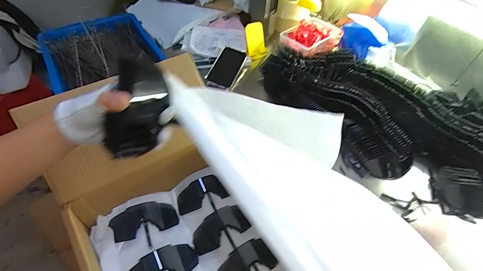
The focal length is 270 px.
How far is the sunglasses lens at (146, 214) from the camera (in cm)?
51.7
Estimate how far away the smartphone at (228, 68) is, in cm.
75.0
